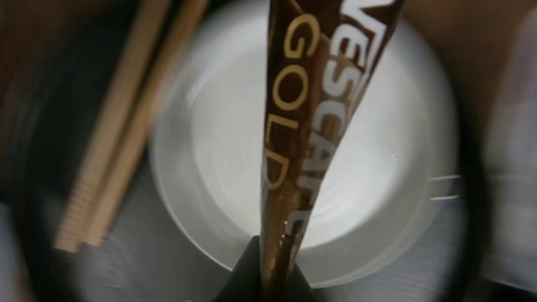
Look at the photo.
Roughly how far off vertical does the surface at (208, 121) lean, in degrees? approx. 87°
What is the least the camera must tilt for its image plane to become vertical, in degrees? approx. 81°
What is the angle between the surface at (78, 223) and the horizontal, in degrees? approx. 4°
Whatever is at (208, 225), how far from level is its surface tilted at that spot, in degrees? approx. 32°
